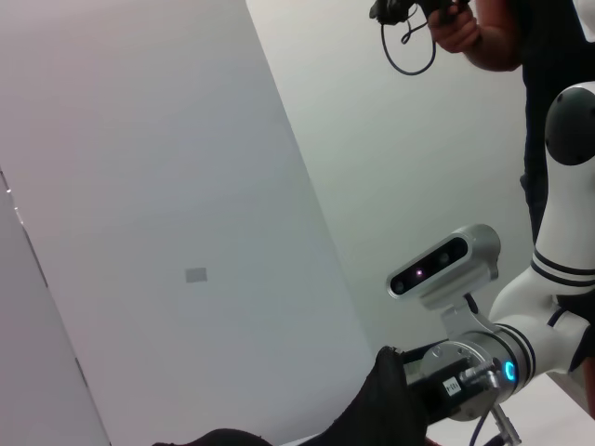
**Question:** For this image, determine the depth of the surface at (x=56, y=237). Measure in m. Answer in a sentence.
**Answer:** The surface at (x=56, y=237) lies at roughly 0.805 m from the camera.

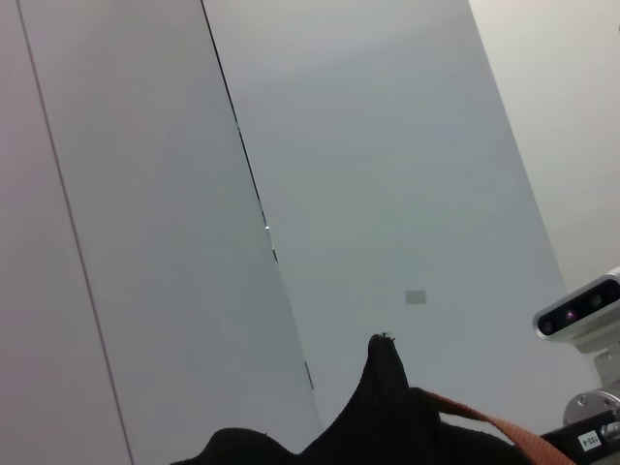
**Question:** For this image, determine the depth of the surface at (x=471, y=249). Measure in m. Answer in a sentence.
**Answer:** The surface at (x=471, y=249) lies at roughly 0.871 m from the camera.

